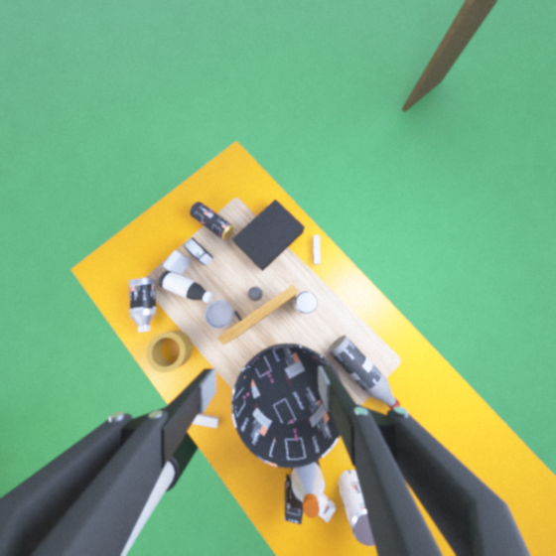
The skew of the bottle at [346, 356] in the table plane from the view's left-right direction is 47°.
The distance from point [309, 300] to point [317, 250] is 19 cm.
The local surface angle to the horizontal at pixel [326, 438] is 84°.
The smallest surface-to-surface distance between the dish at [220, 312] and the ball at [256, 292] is 6 cm.
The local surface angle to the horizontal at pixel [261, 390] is 0°.
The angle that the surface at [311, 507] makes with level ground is 0°.
